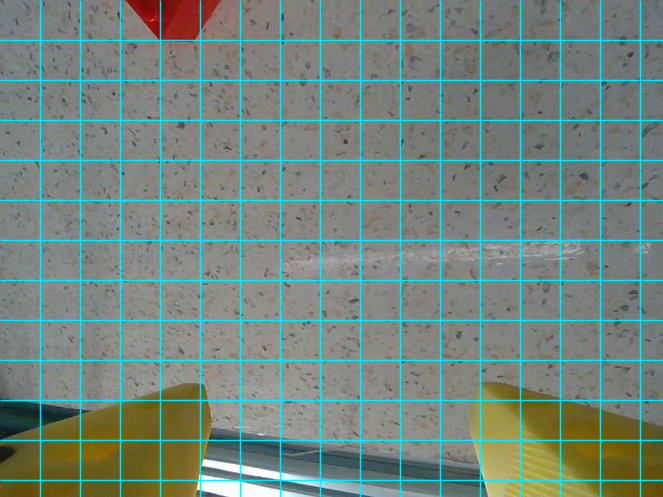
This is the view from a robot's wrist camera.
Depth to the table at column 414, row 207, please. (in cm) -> 15.9 cm.
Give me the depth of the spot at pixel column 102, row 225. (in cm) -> 22.4 cm.
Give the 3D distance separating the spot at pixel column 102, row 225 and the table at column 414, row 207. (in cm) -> 17.3 cm.
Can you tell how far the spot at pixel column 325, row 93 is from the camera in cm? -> 15.2 cm.
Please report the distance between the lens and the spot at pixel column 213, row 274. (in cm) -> 21.1 cm.
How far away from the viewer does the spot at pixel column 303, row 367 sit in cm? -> 21.7 cm.
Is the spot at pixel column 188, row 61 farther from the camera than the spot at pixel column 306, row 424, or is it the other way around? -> The spot at pixel column 306, row 424.
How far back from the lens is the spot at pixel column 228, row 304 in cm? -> 21.7 cm.
